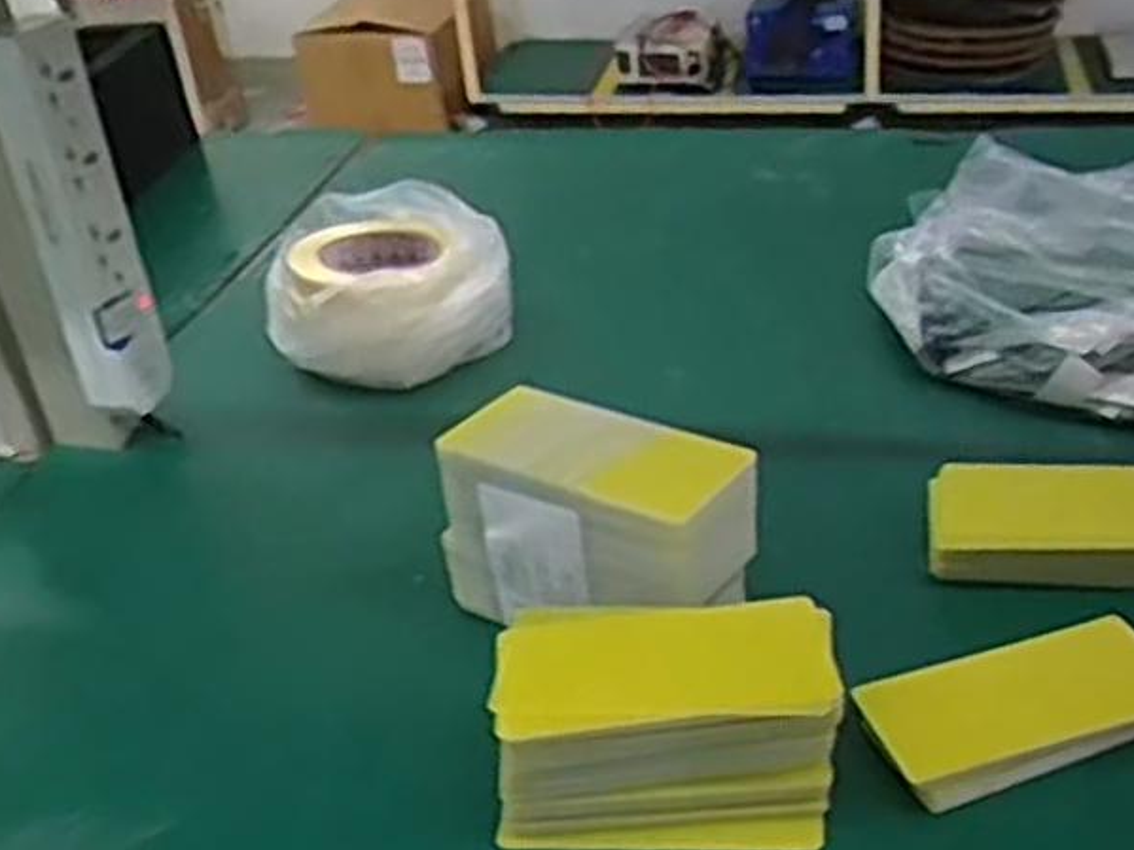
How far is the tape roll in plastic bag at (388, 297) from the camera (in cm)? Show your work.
Edge pixels: (265, 283), (512, 283)
Physical size ≈ 17.7 cm
Size in pixels = 512 − 265 = 247 px
Focal length ≈ 1350 px
Distance from the camera = focal length × physical size ÷ size in pixels = 1350 × 17.7 ÷ 247 = 96.7 cm
